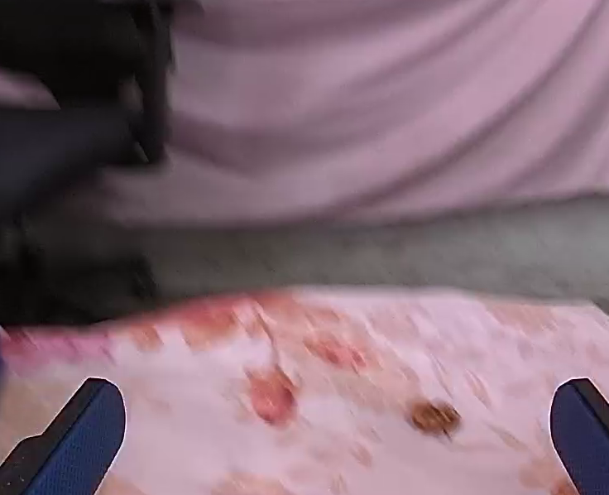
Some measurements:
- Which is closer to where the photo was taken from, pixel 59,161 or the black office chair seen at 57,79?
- Pixel 59,161 sits closer.
